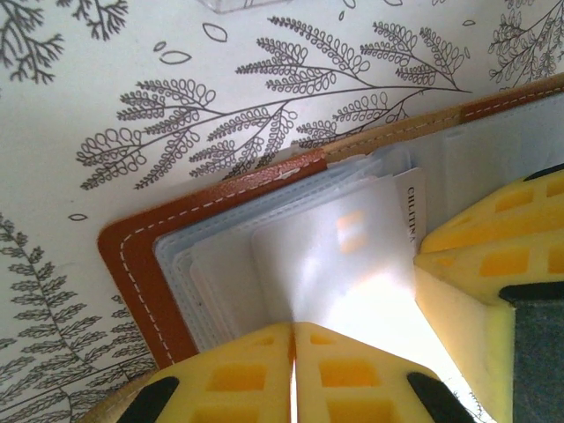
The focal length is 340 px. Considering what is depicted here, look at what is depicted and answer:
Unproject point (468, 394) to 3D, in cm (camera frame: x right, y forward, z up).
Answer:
(8.6, 16.0, -8.6)

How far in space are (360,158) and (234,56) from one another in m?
0.041

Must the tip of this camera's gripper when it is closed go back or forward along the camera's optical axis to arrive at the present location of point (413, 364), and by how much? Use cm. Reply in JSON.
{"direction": "back", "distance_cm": 2.6}

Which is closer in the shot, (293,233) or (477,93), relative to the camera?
(293,233)

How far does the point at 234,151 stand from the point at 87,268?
0.140 feet

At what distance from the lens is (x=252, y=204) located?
8.4 cm

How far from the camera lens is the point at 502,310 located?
64mm

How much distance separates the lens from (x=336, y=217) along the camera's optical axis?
8.9cm

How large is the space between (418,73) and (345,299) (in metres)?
0.068

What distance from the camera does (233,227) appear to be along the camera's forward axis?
81mm

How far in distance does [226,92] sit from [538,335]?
0.260ft

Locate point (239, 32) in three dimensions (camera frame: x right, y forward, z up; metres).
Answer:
(-0.010, 0.075, 0.040)

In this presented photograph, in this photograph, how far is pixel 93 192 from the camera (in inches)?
2.85

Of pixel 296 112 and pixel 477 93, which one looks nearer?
pixel 296 112

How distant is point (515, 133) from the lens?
112mm

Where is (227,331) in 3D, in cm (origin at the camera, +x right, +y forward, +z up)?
(-1.5, 8.7, -3.0)

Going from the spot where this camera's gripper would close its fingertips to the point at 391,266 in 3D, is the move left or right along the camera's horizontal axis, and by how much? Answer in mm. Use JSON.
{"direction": "right", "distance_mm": 30}

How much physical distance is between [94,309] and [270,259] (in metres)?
0.043

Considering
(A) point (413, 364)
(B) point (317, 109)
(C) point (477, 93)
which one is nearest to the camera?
(A) point (413, 364)

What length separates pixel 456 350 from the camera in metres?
0.085

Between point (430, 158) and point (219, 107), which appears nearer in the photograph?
point (219, 107)

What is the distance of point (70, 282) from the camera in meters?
0.076

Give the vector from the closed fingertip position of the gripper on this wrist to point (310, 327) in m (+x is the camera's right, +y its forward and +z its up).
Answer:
(0.005, -0.008, 0.006)

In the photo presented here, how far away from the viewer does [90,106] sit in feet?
0.223

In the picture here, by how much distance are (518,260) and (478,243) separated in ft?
0.040

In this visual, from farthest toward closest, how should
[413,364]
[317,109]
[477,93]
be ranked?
[477,93]
[317,109]
[413,364]

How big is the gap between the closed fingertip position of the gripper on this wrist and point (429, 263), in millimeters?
43
